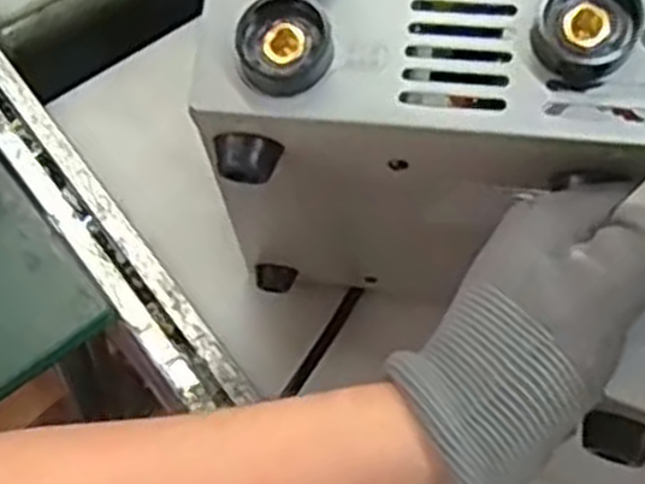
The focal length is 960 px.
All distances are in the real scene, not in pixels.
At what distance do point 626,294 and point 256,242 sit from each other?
0.977 ft

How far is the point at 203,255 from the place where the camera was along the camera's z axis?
58.6cm

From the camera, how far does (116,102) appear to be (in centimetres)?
63.7

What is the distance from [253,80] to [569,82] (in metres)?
0.100

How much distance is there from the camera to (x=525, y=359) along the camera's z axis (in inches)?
11.16

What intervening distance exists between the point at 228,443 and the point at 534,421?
3.72 inches

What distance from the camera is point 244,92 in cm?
33.1

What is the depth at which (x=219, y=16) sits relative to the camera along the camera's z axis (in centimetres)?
33.9

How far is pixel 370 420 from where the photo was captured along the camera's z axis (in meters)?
0.295

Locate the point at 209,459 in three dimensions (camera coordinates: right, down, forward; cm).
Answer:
(-3.7, 7.1, 30.4)

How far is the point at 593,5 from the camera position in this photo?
32.1 cm

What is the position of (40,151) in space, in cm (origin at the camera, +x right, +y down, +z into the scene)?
(-18.3, -5.8, 61.5)

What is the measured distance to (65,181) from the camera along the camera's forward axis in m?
0.610

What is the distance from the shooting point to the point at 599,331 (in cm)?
28.4

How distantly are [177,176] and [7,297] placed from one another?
140 mm

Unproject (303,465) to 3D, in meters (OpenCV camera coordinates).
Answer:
(-0.006, 0.070, 0.296)
